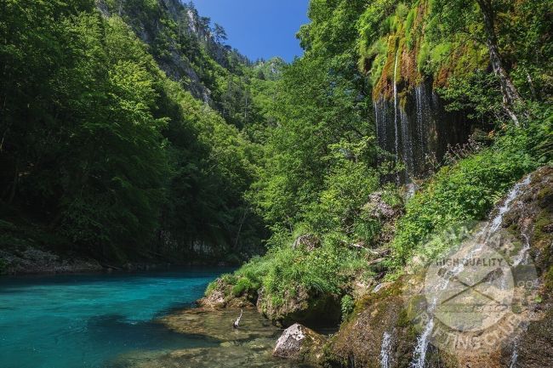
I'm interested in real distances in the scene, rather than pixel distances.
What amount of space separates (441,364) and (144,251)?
32.5 m

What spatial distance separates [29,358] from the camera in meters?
7.19

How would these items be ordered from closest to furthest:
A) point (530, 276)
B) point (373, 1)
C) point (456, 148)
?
point (530, 276)
point (456, 148)
point (373, 1)

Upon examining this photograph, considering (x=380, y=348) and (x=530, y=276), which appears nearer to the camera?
(x=530, y=276)

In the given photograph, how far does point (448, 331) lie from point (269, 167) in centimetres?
2618

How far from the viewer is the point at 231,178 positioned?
48344mm

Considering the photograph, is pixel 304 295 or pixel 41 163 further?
pixel 41 163

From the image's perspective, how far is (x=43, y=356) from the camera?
7355 mm

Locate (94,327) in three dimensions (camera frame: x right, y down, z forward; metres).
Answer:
(-4.76, 3.77, 9.78)

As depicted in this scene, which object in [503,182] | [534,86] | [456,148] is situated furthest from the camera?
[456,148]

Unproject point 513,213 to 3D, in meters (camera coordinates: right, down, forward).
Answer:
(3.38, 0.42, 5.32)

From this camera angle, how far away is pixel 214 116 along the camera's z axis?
67.6m

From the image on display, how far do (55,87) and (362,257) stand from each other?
22.5 meters

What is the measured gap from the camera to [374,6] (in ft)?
65.0

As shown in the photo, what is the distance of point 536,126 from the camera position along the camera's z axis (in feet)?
22.5

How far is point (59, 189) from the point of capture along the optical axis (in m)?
26.4

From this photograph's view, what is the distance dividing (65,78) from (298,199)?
17.0 meters

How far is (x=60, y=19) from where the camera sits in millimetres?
30344

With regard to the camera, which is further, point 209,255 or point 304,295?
point 209,255

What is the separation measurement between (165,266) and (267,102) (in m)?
17.5

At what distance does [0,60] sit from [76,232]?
10.9 m

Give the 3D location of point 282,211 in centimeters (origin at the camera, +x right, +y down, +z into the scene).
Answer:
(39, 165, 2266)

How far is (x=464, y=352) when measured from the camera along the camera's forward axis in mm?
4324
